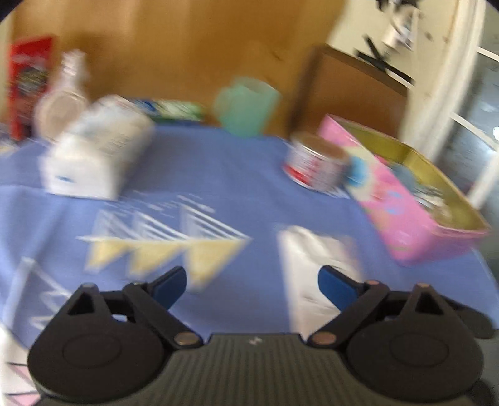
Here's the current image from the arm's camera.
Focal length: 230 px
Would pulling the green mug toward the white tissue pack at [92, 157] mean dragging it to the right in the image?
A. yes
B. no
B
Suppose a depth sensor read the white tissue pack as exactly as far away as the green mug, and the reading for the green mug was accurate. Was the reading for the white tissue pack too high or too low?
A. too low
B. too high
B
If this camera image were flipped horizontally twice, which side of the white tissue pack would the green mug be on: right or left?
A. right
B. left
A
